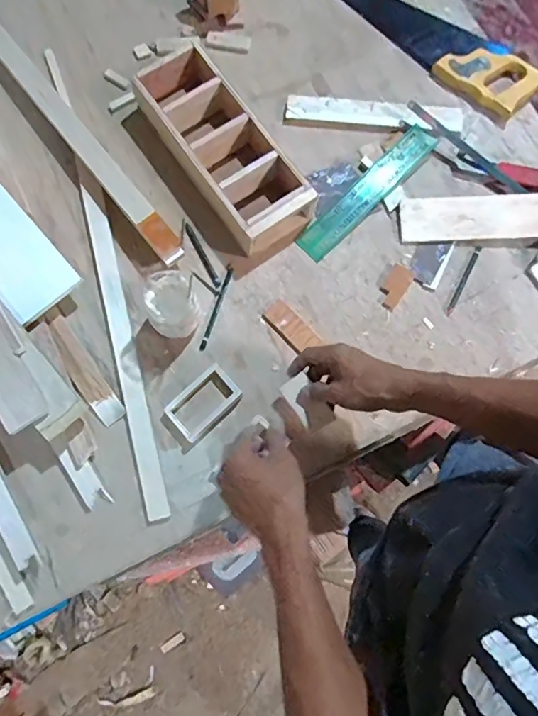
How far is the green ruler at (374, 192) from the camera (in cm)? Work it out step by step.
Edges: (306, 253), (429, 133)
Physical span across the view ≈ 24.8 cm
Span in pixels = sqrt((429 - 306)^2 + (253 - 133)^2) = 172 px
Focal length ≈ 500 px
Depth = focal length * physical span / span in pixels = 500 * 24.8 / 172 = 72.1 cm
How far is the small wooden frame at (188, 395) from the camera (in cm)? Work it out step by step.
Edges: (173, 429), (229, 377)
Physical span across the view ≈ 9.7 cm
Span in pixels = sqrt((229 - 173)^2 + (429 - 377)^2) = 76 px
Depth = focal length * physical span / span in pixels = 500 * 9.7 / 76 = 63.8 cm
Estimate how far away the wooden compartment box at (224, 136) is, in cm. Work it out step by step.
Edges: (160, 59), (289, 234)
Physical span across the view ≈ 30.2 cm
Span in pixels = sqrt((289 - 160)^2 + (234 - 59)^2) = 217 px
Depth = focal length * physical span / span in pixels = 500 * 30.2 / 217 = 69.6 cm
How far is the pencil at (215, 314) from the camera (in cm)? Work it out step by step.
Edges: (230, 267), (200, 351)
Physical span across the view ≈ 12.1 cm
Span in pixels = sqrt((230 - 200)^2 + (351 - 267)^2) = 89 px
Depth = focal length * physical span / span in pixels = 500 * 12.1 / 89 = 68.0 cm
